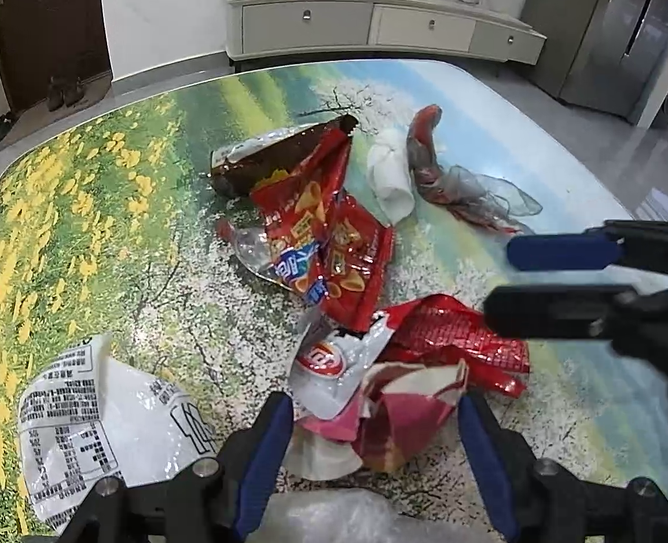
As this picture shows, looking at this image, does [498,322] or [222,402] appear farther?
[222,402]

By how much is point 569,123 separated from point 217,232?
83.66 inches

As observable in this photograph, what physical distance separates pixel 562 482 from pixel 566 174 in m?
0.303

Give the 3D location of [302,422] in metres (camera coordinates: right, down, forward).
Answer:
(-0.012, 0.053, 0.116)

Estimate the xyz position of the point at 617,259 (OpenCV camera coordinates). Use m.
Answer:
(0.132, -0.009, 0.129)

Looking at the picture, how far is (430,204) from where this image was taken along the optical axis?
8.73 inches

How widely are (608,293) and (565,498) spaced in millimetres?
61

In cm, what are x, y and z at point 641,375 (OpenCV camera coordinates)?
(18.5, 6.0, 14.8)

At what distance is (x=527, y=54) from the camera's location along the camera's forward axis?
170.6 centimetres

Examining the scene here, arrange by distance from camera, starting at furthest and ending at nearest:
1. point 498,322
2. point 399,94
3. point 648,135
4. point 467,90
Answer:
point 648,135 > point 467,90 > point 399,94 > point 498,322

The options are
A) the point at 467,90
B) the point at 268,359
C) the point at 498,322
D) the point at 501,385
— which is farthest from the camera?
the point at 467,90

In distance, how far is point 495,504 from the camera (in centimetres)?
6.5

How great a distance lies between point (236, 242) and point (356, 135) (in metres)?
0.139

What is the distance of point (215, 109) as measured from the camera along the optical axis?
0.294 meters

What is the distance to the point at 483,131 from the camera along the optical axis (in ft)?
0.976

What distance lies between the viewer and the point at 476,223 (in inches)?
8.43

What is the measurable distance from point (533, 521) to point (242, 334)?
0.455 ft

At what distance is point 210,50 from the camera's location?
1.498 m

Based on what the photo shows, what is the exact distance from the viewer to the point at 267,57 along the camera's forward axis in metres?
1.390

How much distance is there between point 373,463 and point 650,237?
157mm

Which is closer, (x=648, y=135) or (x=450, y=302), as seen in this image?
(x=450, y=302)

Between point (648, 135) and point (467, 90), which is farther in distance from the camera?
point (648, 135)

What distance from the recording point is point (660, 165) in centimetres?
156.0
